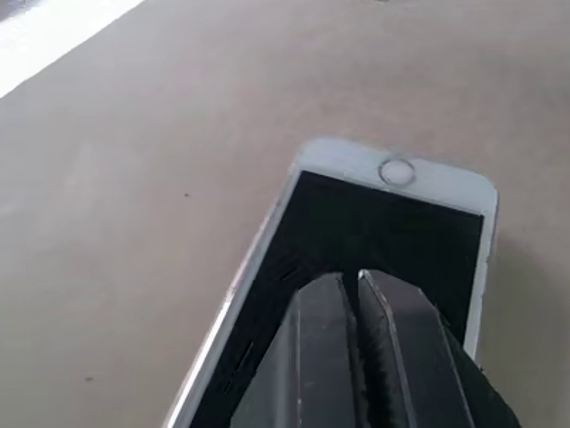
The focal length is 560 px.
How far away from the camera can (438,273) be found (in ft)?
0.426

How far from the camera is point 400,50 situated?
9.05 inches

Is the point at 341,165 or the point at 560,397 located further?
the point at 341,165

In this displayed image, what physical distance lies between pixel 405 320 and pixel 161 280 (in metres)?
0.091

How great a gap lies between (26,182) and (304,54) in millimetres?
114

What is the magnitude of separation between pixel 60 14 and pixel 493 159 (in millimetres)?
180

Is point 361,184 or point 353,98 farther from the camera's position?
point 353,98

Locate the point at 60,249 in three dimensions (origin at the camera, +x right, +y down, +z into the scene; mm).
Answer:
(-62, 10, 155)

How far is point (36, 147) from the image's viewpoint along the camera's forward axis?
0.184 meters

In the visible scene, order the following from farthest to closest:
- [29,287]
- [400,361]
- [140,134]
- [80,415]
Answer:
[140,134] > [29,287] > [80,415] > [400,361]

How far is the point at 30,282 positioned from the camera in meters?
0.147

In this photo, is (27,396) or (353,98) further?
(353,98)

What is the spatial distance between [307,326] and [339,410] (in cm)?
1.6

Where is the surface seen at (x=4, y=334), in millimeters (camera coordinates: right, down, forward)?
(-68, 30, 136)

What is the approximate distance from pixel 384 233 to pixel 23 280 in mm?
95

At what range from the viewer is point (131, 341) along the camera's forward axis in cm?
13.5

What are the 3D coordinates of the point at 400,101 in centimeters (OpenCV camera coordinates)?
(4.2, -4.1, 20.6)

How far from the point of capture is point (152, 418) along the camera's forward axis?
12.2cm

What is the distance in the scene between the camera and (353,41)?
0.763ft

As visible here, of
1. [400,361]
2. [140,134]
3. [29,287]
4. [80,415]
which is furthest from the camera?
[140,134]

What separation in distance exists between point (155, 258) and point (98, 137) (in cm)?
5.7

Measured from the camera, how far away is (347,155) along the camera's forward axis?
0.153 m

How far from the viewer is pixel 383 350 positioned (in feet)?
0.227
